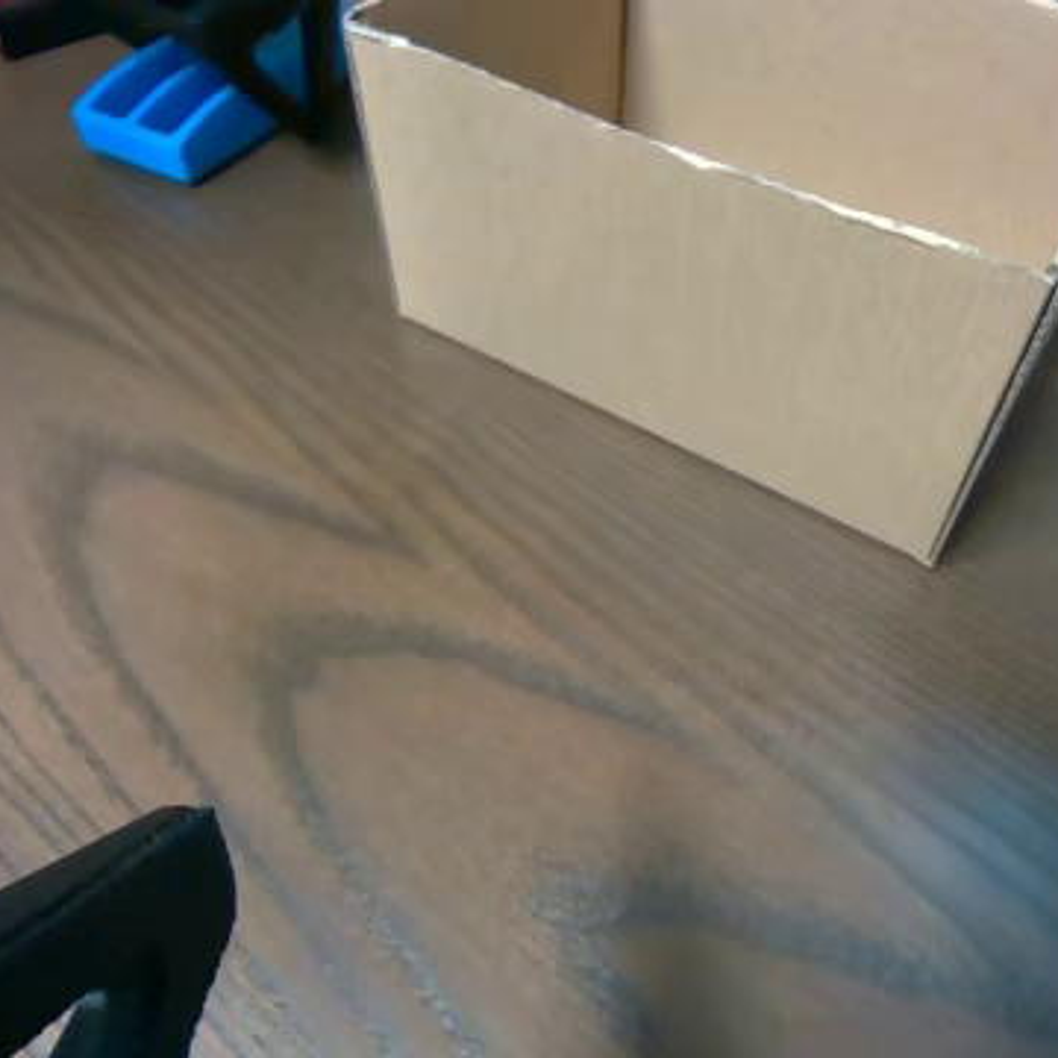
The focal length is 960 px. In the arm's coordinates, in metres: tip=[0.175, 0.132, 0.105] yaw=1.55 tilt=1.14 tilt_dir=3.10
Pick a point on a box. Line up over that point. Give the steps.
Box: pixel (747, 204)
Going straight down, the gripper lands: below the image
Error right in the image: about 0.019 m
Error up in the image: about 0.160 m
Image right, in the arm's axes = (cos(yaw), sin(yaw)) = (cos(1.55), sin(1.55)) = (0.021, 1.000)
Image up, in the arm's axes = (-sin(yaw), cos(yaw)) = (-1.000, 0.021)
Move = error right * image right + error up * image up = 0.019 * (0.021, 1.000) + 0.160 * (-1.000, 0.021) = (-0.160, 0.022) m
Target = tip + move = (0.175, 0.132) + (-0.160, 0.022) = (0.015, 0.154) m
Length of the move = sqrt((-0.160)^2 + 0.022^2) = 0.162 m
Lined up before the move (within 0.02 m)? 0.162 >= 0.02, so no
